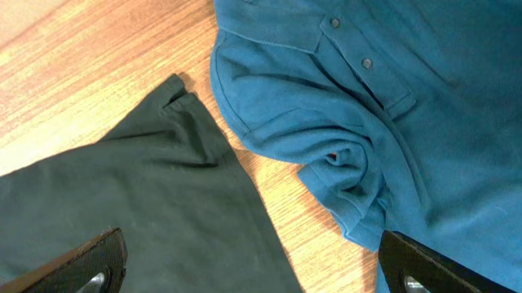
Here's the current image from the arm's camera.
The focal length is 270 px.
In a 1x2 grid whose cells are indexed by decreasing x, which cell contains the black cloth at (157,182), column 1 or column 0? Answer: Column 1.
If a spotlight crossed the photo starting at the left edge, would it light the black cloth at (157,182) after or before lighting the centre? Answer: Before.
